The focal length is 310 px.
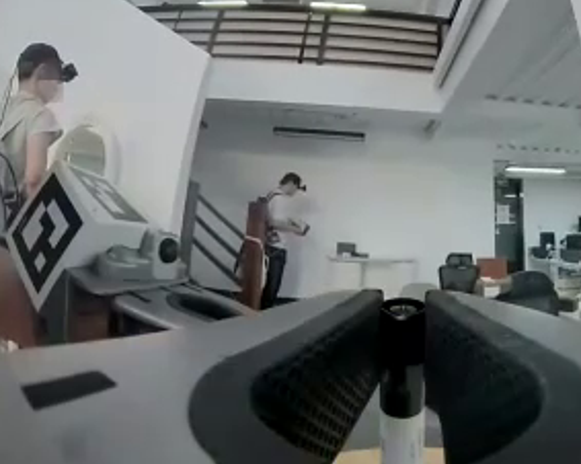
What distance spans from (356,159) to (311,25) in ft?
6.085

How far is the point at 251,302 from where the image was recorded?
330.2cm

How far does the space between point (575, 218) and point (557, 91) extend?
113.56 inches

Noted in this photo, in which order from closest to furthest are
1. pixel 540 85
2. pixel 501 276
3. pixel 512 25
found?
1. pixel 512 25
2. pixel 540 85
3. pixel 501 276

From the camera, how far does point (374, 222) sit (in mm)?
4093

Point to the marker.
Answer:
(403,458)

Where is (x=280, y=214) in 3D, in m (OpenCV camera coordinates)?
(-0.135, -0.220, 4.165)

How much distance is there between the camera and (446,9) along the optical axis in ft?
12.989

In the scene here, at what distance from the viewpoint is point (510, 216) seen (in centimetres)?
415.7

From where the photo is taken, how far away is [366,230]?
13.537ft

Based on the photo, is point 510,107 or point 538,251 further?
point 538,251

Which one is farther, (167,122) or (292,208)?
(292,208)

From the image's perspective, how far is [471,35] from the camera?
169.6cm

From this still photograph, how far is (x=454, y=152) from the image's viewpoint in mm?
3798

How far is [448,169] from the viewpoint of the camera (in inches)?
150.82

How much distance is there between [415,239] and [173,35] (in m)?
3.532

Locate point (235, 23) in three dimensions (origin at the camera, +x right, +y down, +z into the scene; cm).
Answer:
(-86.0, -250.5, 347.7)

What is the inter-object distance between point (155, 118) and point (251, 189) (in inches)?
105.31
